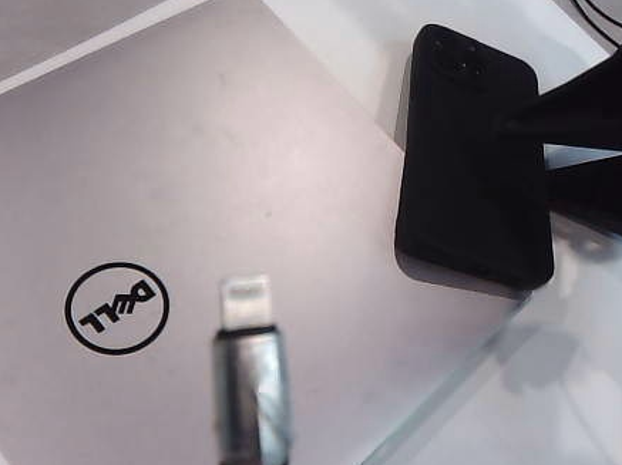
The width of the sticker at x=116, y=305 is 0.040 metres.
